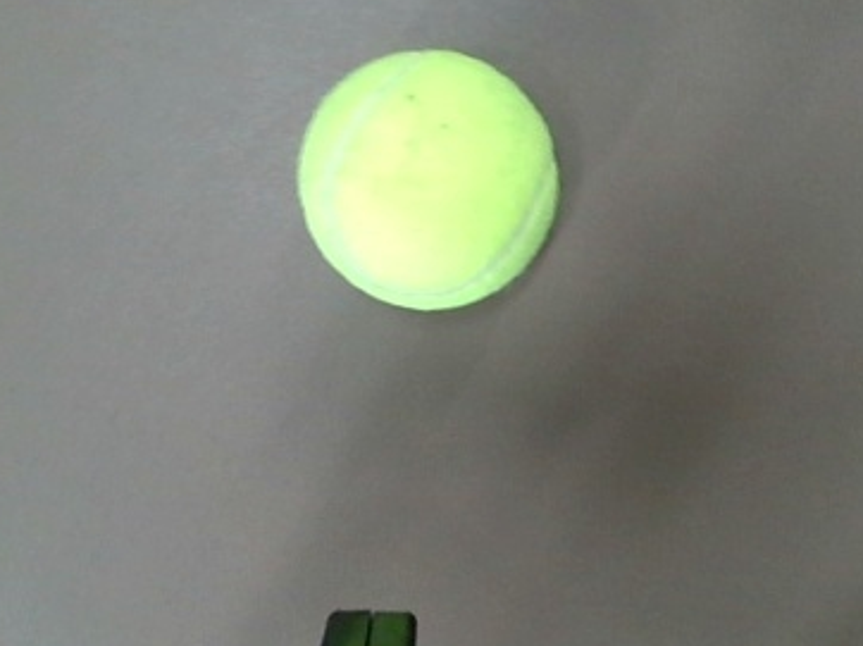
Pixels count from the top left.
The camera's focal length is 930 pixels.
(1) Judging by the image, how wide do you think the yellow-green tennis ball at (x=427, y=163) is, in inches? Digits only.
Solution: 2.5
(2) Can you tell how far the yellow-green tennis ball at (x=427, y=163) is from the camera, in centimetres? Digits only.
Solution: 22.1
